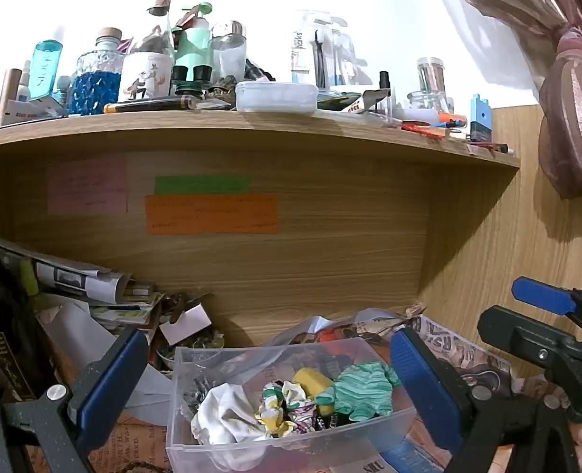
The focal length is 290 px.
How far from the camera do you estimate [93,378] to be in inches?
2.56

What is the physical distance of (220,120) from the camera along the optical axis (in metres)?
0.21

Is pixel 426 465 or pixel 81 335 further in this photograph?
pixel 81 335

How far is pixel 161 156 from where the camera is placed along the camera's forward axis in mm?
392

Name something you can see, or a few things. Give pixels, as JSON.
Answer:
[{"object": "clear bin", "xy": [222, 456]}]

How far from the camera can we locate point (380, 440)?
244 mm

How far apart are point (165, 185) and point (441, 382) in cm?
42.2

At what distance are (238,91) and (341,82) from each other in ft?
0.89

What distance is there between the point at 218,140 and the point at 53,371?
32.1 cm

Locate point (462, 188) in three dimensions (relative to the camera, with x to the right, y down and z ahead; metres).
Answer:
(0.306, -0.087, 0.450)

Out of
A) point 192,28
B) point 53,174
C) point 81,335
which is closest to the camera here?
point 81,335

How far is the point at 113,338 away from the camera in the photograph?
0.966 feet

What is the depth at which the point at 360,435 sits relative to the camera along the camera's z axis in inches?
9.00

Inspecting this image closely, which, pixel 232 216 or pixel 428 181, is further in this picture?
pixel 428 181

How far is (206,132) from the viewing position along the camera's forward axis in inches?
9.24

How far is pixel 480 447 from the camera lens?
44 millimetres

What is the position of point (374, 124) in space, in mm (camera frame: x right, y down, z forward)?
(80, -105, 253)

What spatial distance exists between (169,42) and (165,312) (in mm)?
351
